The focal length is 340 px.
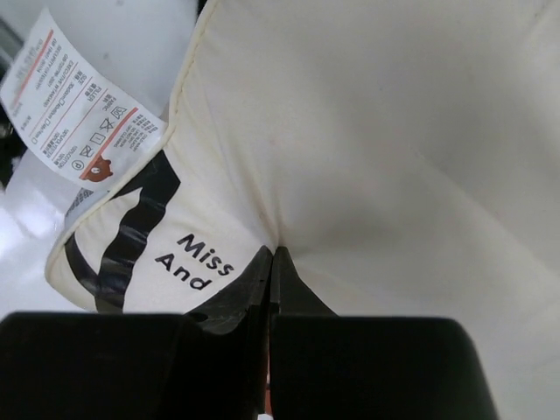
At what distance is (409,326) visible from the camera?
0.104 feet

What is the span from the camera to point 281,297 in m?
0.086

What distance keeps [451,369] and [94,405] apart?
0.099ft

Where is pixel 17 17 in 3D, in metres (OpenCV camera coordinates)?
(-0.189, -0.138, 0.244)

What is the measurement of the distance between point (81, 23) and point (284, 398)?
289 millimetres

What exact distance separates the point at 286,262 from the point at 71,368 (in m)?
0.090

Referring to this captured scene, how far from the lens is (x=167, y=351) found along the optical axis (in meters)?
0.031

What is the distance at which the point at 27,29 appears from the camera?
24.6cm

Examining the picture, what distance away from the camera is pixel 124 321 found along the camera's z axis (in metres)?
0.033

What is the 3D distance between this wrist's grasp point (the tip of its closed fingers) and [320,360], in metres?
0.120

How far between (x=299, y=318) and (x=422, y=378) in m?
0.012

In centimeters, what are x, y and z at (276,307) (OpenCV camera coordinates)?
(-0.1, 2.3, 8.0)

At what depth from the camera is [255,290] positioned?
91 mm

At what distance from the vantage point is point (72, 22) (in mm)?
236

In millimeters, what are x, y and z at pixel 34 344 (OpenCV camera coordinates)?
(-23, 12, 31)

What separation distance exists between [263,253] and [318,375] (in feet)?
0.332

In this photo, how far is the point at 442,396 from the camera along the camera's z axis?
0.028 m

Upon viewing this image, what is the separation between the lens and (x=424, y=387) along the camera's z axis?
1.11 inches

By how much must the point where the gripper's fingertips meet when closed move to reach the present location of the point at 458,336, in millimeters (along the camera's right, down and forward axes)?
(22, -7, -118)

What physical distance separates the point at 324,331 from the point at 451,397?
0.038 feet
